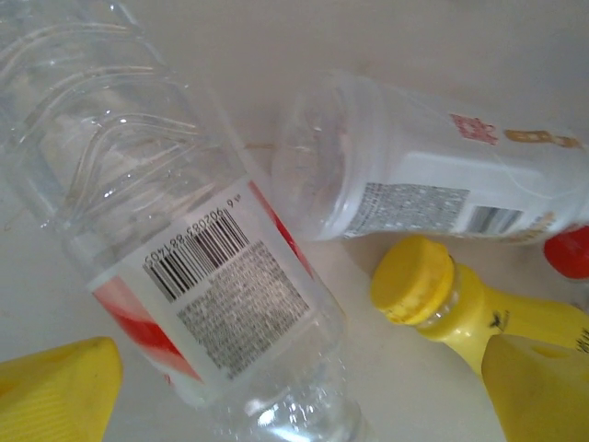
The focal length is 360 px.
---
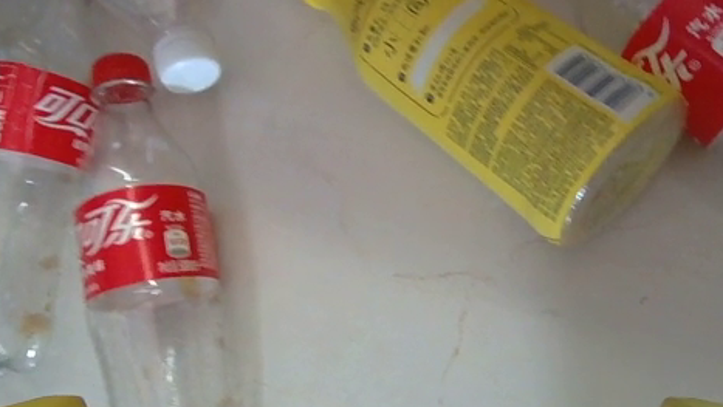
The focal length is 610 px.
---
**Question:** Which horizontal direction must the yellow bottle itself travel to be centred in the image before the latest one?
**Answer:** left

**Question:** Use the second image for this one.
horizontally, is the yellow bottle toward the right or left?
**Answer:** right

